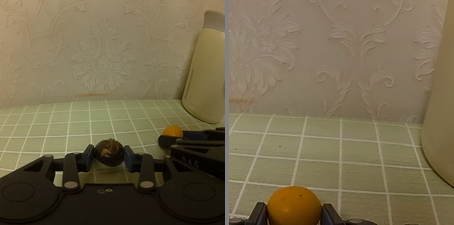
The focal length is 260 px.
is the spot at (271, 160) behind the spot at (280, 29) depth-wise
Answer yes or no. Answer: no
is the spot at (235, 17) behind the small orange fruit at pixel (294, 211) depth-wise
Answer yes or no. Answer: yes
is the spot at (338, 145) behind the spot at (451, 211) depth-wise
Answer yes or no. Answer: yes
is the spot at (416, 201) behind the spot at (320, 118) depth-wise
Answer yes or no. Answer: no
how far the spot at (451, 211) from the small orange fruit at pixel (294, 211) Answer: 13.2 cm
